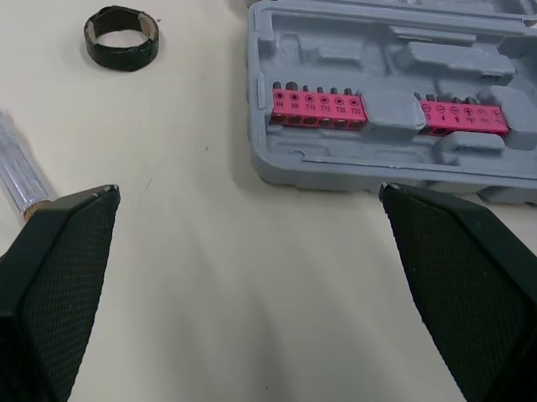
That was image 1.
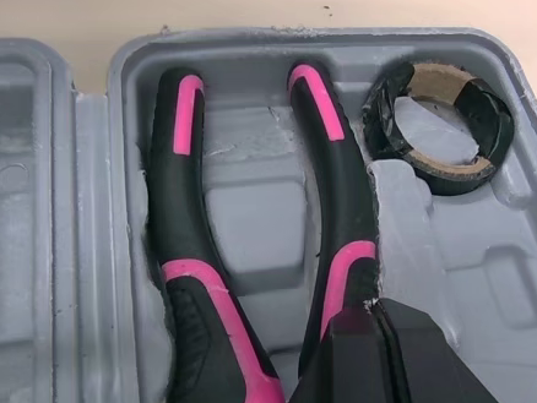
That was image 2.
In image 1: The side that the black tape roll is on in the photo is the left.
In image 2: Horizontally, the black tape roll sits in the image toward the right.
